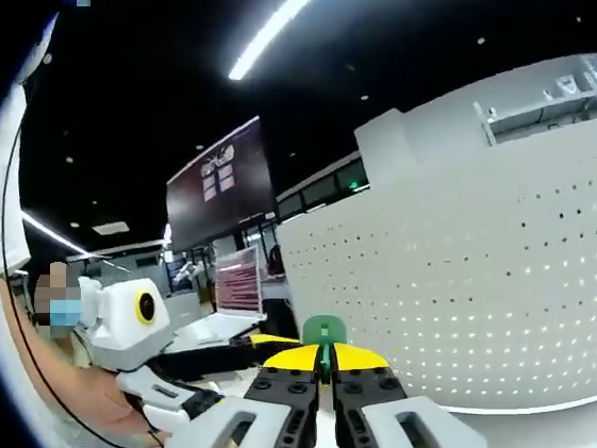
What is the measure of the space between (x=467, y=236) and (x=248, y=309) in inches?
28.01

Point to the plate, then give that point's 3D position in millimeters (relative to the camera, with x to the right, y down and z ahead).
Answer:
[490,297], at (219, 82, 179)

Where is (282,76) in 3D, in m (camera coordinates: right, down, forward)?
(-0.199, -1.506, 1.932)

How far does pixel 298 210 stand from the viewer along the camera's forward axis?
4.782 metres

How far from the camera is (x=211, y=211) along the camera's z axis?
0.770 m

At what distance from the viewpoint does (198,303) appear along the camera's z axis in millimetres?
3624

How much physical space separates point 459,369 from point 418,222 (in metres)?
0.219

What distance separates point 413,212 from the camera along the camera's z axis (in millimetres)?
257

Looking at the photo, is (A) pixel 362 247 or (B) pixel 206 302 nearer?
(A) pixel 362 247

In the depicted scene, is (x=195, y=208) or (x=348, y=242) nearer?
(x=348, y=242)

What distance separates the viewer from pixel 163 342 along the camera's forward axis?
5.84 inches

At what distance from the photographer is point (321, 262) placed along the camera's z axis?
1.307ft

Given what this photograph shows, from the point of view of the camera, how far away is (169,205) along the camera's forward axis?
3.009 feet

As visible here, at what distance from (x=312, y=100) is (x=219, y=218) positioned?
222.0cm

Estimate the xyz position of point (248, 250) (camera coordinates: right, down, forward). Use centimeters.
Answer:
(-18.1, 9.4, 79.7)

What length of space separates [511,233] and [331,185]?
3958 mm

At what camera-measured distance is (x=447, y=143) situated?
214.6 cm
